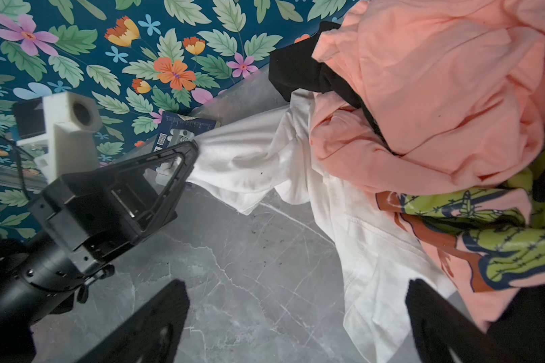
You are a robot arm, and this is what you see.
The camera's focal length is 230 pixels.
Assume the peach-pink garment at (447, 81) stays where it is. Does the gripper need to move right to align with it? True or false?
True
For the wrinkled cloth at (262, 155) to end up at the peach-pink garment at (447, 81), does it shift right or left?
Right
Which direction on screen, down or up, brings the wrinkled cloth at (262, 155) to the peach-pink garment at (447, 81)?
Up
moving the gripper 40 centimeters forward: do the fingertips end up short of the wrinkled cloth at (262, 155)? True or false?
False
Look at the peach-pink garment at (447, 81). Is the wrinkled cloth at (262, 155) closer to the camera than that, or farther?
Farther
